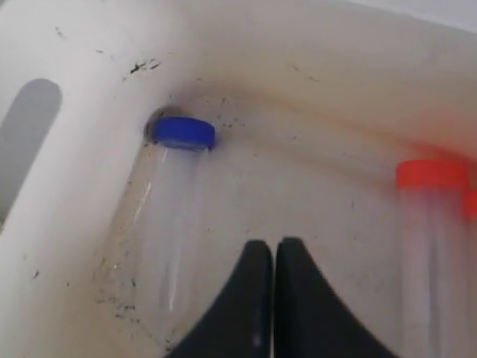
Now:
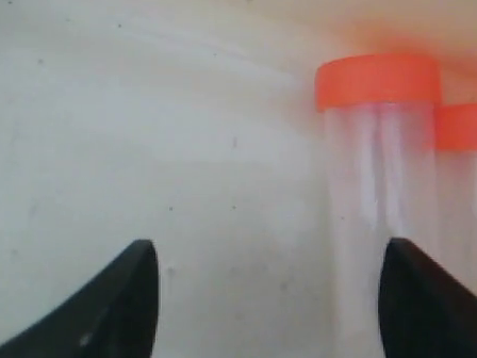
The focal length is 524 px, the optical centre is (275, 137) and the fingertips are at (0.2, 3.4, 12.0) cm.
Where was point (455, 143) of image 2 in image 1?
[475, 211]
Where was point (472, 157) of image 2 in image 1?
out of view
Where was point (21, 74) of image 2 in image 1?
[245, 161]
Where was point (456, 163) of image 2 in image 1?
out of view
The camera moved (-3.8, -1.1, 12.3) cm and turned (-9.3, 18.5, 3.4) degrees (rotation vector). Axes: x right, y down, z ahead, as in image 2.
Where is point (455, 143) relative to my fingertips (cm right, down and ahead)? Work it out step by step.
Match in image 1: (475, 211)
Lens distortion: small
With the camera's turn undone = (475, 211) rotated by (9.3, -18.5, -3.4) degrees = (297, 117)
Disparity in x = 297 - 455 = -158 px
Pixels from centre = 297 - 275 = 22 px
Depth = (focal length · move right - pixels from centre · move ahead) / disparity = (524 · (-3.8) - 22 · 12.3) / (-158) = (-1991.2 - 270.6) / (-158) = -2261.8 / (-158) = 14.3 cm
Right of the camera = (x - centre x) · depth / focal length = (455 - 275) · 14.3 / 524 = 4.9 cm
Down from the camera = (y - centre y) · depth / focal length = (143 - 137) · 14.3 / 524 = 0.2 cm
Offset = (right, down, depth) - fingertips = (4.9, 0.2, 14.3) - (0.2, 3.4, 12.0) = (4.7, -3.2, 2.3) cm
Would the fingertips close on that exact spot? no
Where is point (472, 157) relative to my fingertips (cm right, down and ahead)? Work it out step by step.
Match in image 1: out of view, so can't triangulate
Depth by eye ≈ 15.0 cm
Right of the camera = (x - centre x) · depth / focal length = (472 - 275) · 15.0 / 524 = 5.6 cm
Down from the camera = (y - centre y) · depth / focal length = (157 - 137) · 15.0 / 524 = 0.6 cm
Offset = (right, down, depth) - fingertips = (5.6, 0.6, 15.0) - (0.2, 3.4, 12.0) = (5.4, -2.8, 3.0) cm
Would the fingertips close on that exact spot? no
